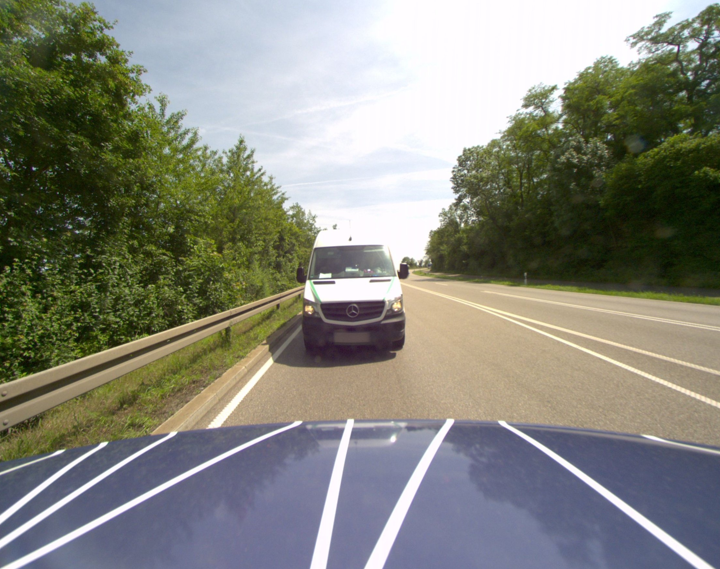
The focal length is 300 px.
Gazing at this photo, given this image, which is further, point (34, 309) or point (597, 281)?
point (597, 281)

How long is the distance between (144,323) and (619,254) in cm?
3108

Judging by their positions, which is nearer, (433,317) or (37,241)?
(37,241)

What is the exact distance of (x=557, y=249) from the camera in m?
30.2

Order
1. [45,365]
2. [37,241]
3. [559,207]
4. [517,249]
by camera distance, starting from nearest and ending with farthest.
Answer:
[45,365], [37,241], [559,207], [517,249]

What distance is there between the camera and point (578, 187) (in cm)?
2359

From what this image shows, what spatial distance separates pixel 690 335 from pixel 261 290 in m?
13.5

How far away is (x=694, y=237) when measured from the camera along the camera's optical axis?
17.8 m

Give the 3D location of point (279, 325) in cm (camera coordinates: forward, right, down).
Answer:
(868, -239, 119)

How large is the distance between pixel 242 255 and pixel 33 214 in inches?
316

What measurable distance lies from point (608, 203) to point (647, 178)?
2248 millimetres

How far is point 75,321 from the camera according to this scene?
203 inches

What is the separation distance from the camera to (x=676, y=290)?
56.4 ft

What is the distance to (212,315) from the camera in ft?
29.7

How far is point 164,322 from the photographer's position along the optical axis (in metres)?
7.16

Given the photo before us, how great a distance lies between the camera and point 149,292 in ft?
21.0

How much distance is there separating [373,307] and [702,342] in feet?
22.4

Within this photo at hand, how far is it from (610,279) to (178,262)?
28182 mm

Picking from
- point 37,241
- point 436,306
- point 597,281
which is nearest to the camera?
point 37,241

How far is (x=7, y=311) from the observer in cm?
404

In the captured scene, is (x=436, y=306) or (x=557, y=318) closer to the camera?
(x=557, y=318)

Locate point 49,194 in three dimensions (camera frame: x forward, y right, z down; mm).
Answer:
(5569, -6137, -1790)

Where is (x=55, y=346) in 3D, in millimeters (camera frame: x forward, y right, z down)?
(4646, -4909, 992)
